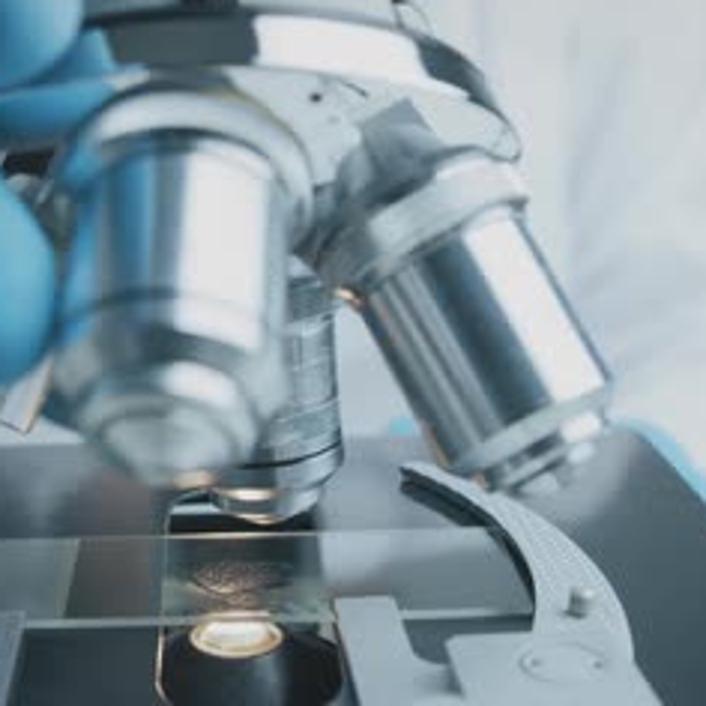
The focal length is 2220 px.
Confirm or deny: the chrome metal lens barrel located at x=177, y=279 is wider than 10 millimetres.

Yes.

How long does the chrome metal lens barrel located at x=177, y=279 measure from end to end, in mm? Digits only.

42

